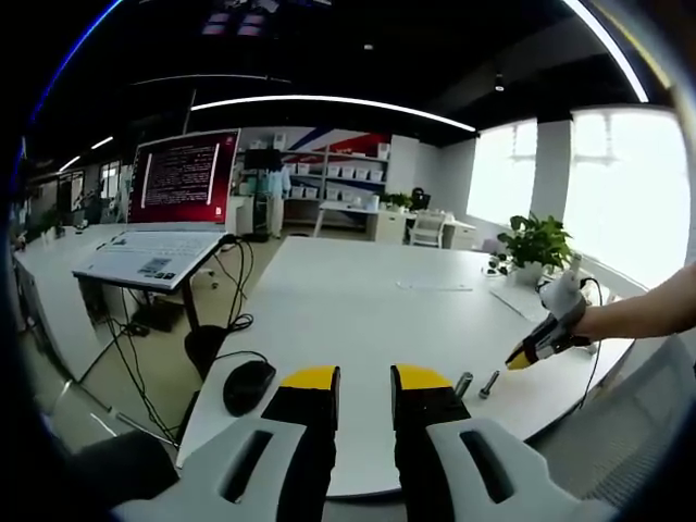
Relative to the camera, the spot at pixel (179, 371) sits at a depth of 41.5 inches.
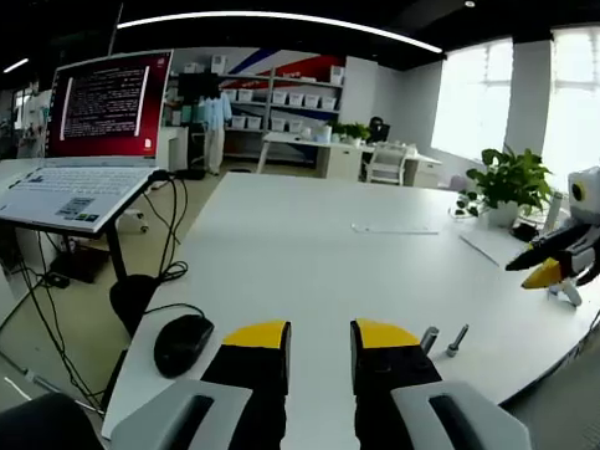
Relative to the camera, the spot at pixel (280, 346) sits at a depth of 3.4 inches.
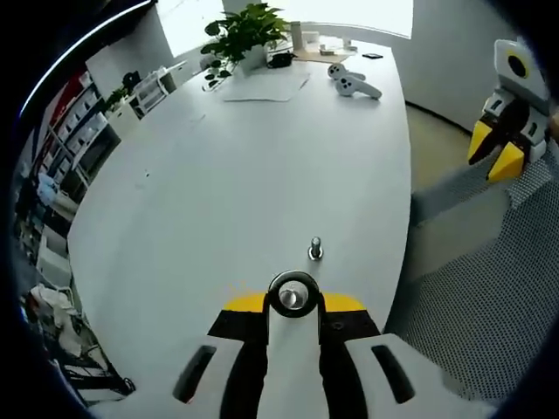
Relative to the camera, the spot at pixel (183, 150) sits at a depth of 15.8 inches.
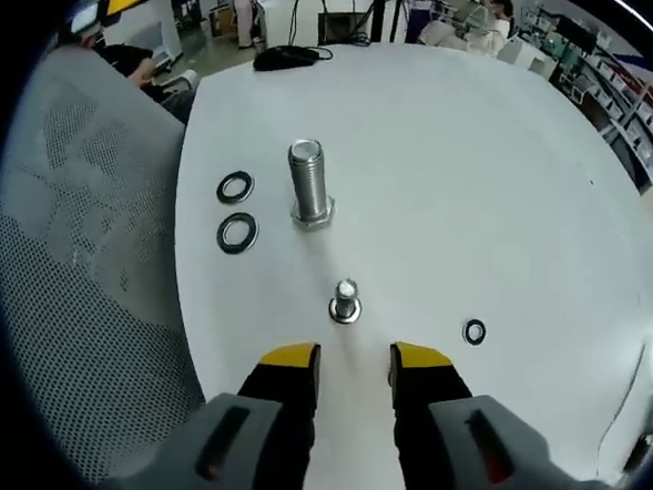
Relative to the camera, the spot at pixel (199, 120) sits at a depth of 10.0 inches.
